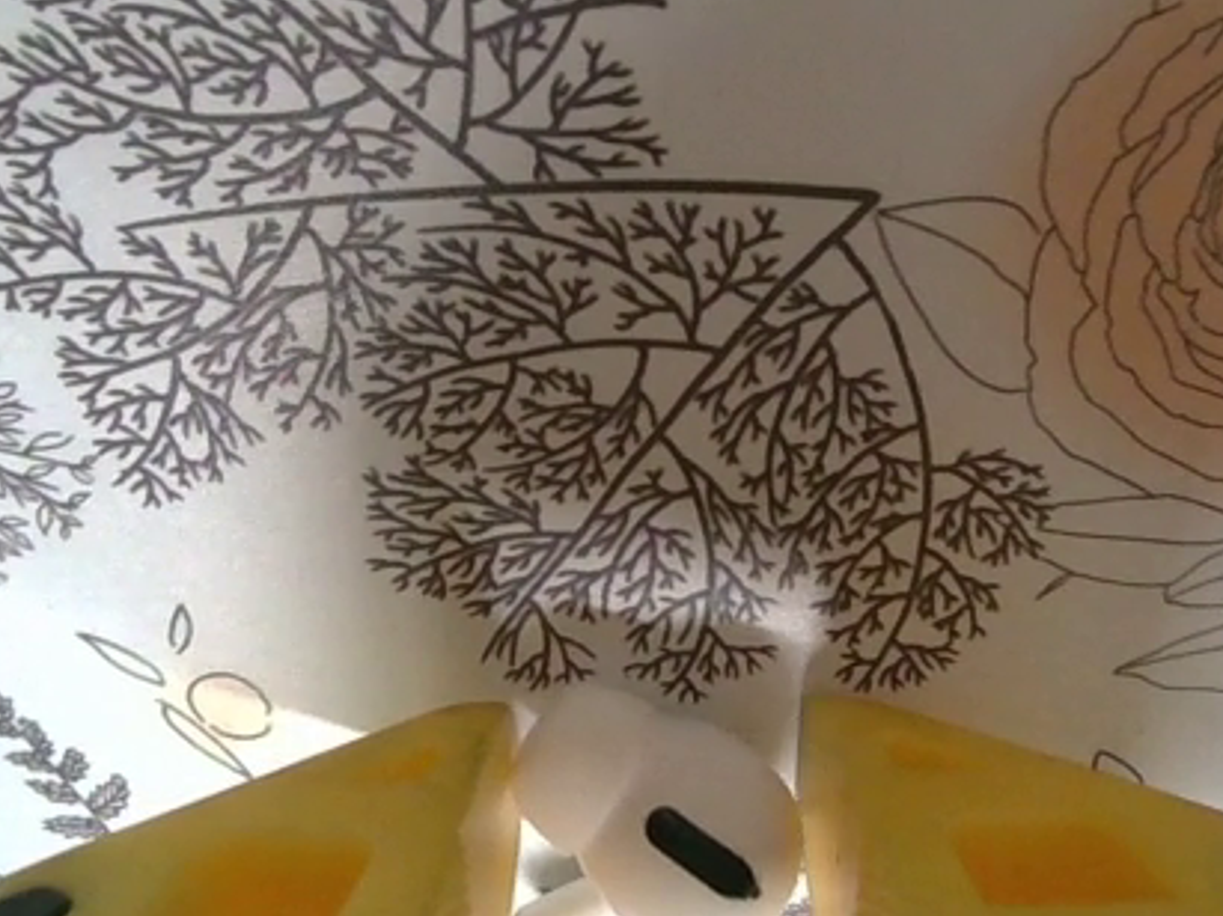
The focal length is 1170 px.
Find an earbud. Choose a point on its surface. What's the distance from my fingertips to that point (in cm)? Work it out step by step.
Where the fingertips would meet: at (660, 750), depth: about 9.3 cm
Earbud: at (679, 822), depth: about 8.3 cm
Forward = object depth - fingertip depth = 8.3 - 9.3 = -1.0 cm
Right of the fingertips: about 0.1 cm
Down from the fingertips: about 0.1 cm
Straight-line distance = sqrt(forward^2 + right^2 + down^2) = sqrt((-1.0)^2 + 0.1^2 + 0.1^2) = 1.0 cm
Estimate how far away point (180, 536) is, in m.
0.090
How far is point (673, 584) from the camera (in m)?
0.087
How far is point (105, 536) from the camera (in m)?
0.091
